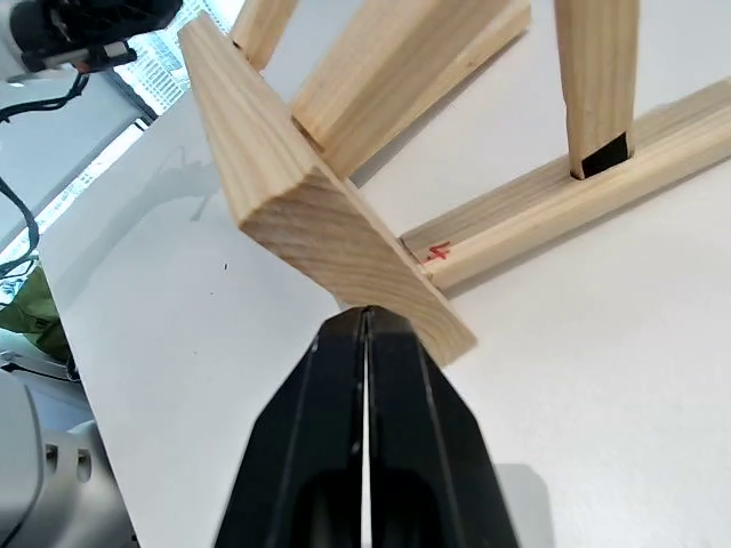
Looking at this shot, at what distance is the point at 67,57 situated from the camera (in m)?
0.25

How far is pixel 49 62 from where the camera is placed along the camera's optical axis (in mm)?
245

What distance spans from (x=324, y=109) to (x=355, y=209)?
3.2cm

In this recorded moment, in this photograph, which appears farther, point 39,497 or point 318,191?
point 39,497

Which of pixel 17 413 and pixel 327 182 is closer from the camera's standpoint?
pixel 327 182

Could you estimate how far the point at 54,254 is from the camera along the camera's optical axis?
0.50 m

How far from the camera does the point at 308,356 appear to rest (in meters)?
0.07

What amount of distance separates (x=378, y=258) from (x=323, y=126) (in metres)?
0.04

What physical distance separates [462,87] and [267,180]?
0.912ft

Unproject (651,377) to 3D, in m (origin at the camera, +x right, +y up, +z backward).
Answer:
(0.121, -0.035, -0.146)

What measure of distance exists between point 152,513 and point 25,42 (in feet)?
1.10

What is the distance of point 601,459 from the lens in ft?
0.46

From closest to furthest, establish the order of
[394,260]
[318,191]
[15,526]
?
[318,191]
[394,260]
[15,526]

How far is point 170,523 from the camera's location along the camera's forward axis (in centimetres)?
21.3

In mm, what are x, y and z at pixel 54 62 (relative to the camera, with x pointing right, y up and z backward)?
(-225, 168, -246)

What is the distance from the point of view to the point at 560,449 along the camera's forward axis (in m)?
0.15

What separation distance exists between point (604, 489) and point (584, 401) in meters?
0.03

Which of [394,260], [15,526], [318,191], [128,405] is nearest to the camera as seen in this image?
[318,191]

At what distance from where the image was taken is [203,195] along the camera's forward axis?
39.6 centimetres

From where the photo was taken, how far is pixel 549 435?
15.1cm

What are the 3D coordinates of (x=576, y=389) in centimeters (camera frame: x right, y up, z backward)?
(9.4, -4.3, -15.5)

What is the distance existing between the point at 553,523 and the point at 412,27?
172 millimetres
